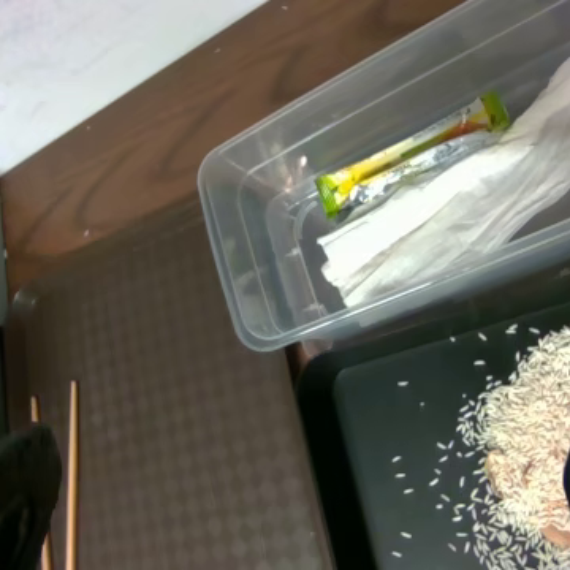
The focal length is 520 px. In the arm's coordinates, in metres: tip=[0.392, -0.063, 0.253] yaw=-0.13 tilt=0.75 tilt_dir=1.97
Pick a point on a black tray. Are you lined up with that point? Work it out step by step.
Black tray: at (350, 374)
Spot straight below the gripper: (483, 414)
Offset right in the image ≈ -0.089 m
Offset up in the image ≈ 0.026 m
Image right, in the arm's axes = (cos(yaw), sin(yaw)) = (cos(-0.13), sin(-0.13)) = (0.992, -0.130)
Image up, in the arm's axes = (-sin(yaw), cos(yaw)) = (0.130, 0.992)
Move = offset right × image right + offset up × image up = -0.089 × (0.992, -0.130) + 0.026 × (0.130, 0.992) = (-0.085, 0.037) m
New position = tip + move = (0.392, -0.063) + (-0.085, 0.037) = (0.307, -0.026) m
Distance to move = √((-0.085)² + 0.037²) = 0.093 m
Lined up (within 0.02 m)? 0.093 ≥ 0.02, so no
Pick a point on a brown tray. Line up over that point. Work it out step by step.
Brown tray: at (195, 483)
Spot straight below the gripper: (483, 414)
Offset right in the image ≈ -0.217 m
Offset up in the image ≈ -0.058 m
Image right, in the arm's axes = (cos(yaw), sin(yaw)) = (cos(-0.13), sin(-0.13)) = (0.992, -0.130)
Image up, in the arm's axes = (-sin(yaw), cos(yaw)) = (0.130, 0.992)
Move = offset right × image right + offset up × image up = -0.217 × (0.992, -0.130) + (-0.058) × (0.130, 0.992) = (-0.223, -0.029) m
New position = tip + move = (0.392, -0.063) + (-0.223, -0.029) = (0.169, -0.092) m
Distance to move = √((-0.223)² + (-0.029)²) = 0.225 m
Lined up already (within 0.02 m)? 0.225 ≥ 0.02, so no
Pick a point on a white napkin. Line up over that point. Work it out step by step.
White napkin: at (448, 219)
Spot straight below the gripper: (483, 414)
Offset right in the image ≈ -0.012 m
Offset up in the image ≈ 0.126 m
Image right, in the arm's axes = (cos(yaw), sin(yaw)) = (cos(-0.13), sin(-0.13)) = (0.992, -0.130)
Image up, in the arm's axes = (-sin(yaw), cos(yaw)) = (0.130, 0.992)
Move = offset right × image right + offset up × image up = -0.012 × (0.992, -0.130) + 0.126 × (0.130, 0.992) = (0.004, 0.127) m
New position = tip + move = (0.392, -0.063) + (0.004, 0.127) = (0.396, 0.064) m
Distance to move = √(0.004² + 0.127²) = 0.127 m
Lined up already (within 0.02 m)? 0.127 ≥ 0.02, so no
